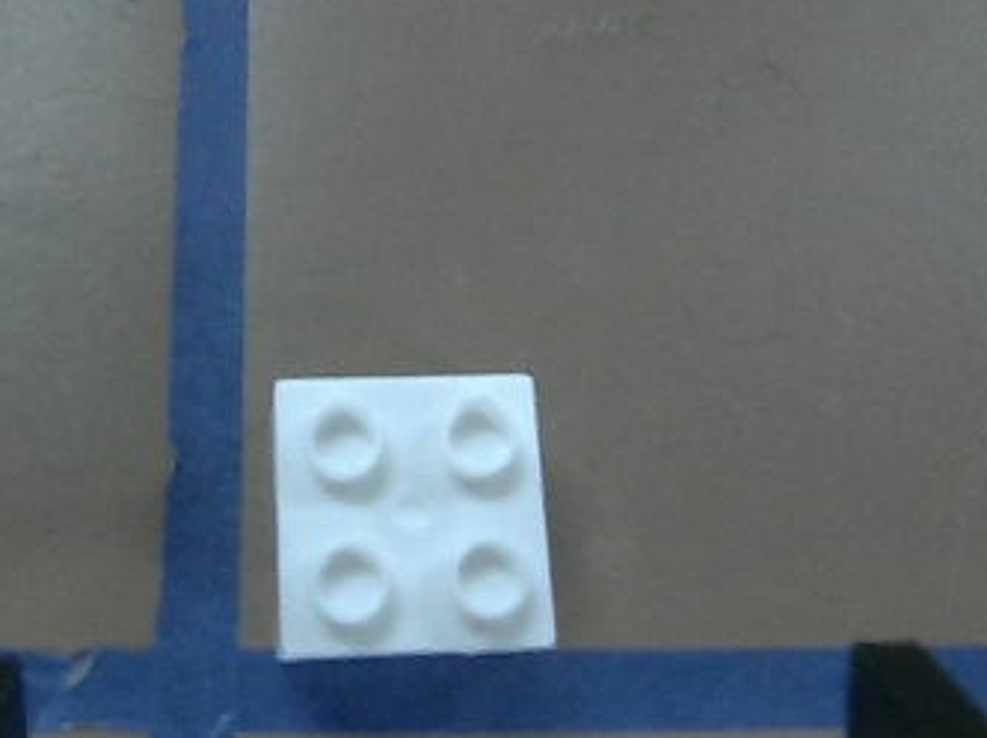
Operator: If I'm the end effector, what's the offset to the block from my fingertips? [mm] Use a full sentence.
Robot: The TCP reaches the block after a tool-frame translation of 2 mm left, 24 mm up and 6 mm forward.
